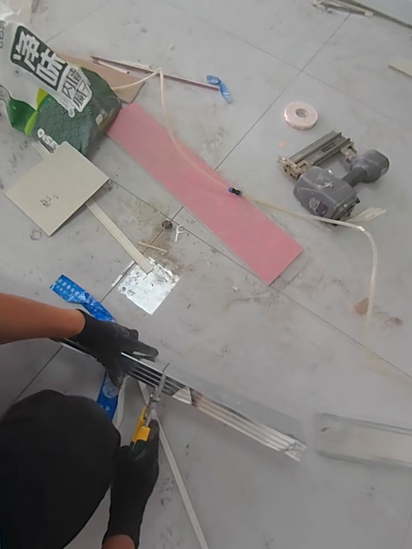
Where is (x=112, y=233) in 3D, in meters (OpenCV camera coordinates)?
(-0.250, -0.115, 0.797)

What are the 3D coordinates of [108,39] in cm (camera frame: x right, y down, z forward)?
(-34.8, -84.3, 101.4)

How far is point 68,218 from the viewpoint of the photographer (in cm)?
78.4

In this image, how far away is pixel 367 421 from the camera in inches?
27.22

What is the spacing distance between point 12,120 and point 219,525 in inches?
42.70

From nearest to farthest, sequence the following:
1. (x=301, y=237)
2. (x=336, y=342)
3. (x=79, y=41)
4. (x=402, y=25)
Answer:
1. (x=336, y=342)
2. (x=301, y=237)
3. (x=79, y=41)
4. (x=402, y=25)

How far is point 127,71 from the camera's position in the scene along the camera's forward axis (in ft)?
3.238

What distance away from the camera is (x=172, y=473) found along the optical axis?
0.633 metres

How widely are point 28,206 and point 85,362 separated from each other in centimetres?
43.1

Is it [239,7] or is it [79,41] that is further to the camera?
[239,7]

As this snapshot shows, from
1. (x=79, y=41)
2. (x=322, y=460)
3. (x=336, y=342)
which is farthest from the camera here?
(x=79, y=41)

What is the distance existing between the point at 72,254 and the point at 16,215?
187mm

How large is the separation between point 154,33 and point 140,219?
0.762 metres

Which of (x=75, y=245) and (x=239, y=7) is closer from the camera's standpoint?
(x=75, y=245)

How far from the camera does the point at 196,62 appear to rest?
40.32 inches

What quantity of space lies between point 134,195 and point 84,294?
12.10 inches

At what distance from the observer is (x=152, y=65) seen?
1002 millimetres

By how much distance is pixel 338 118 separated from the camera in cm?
97.1

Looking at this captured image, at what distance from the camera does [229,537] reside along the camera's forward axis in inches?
23.97

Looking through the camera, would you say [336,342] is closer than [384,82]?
Yes

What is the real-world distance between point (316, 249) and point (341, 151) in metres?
0.333

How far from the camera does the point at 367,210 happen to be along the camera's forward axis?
87.3 centimetres

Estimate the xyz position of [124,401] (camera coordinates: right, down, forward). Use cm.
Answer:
(-17.7, 26.3, 66.9)
